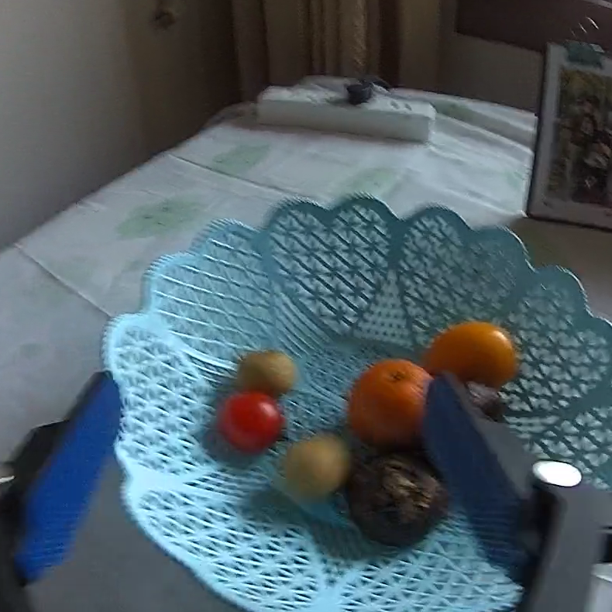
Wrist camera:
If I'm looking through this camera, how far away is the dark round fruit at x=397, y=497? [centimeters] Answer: 15.1 centimeters from the camera.
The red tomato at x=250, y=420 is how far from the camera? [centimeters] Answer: The camera is 18.8 centimeters from the red tomato at x=250, y=420.
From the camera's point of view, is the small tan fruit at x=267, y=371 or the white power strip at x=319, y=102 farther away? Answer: The white power strip is deeper.
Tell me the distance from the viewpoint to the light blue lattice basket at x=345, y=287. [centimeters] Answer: Somewhere near 25.8 centimeters.
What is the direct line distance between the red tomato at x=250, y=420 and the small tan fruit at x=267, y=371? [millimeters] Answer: Estimated: 26 millimeters.
